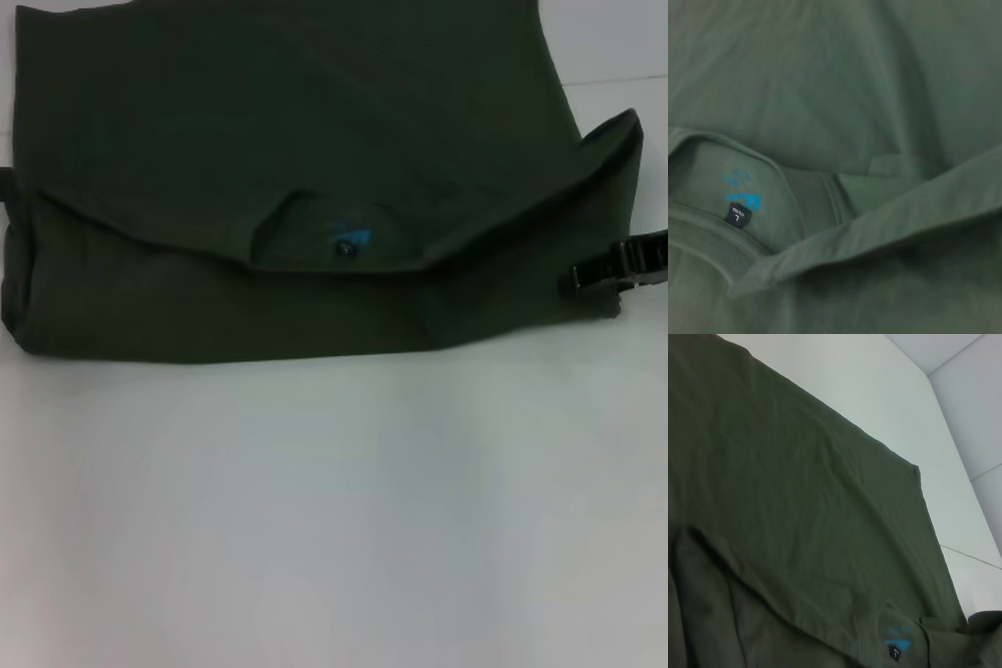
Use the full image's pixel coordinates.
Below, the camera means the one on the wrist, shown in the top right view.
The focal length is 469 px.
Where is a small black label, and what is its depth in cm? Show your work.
Location: (738, 214)
Edge pixels: (734, 226), (743, 204)
Apparent span = √((743 − 734)² + (226 − 204)²) = 24 px
Real span ≈ 1.5 cm
Depth = focal length × real span ÷ apparent span = 469 × 1.5 ÷ 24 = 29.3 cm
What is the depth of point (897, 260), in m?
0.26
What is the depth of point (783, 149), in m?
0.33
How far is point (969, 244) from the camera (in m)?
0.25
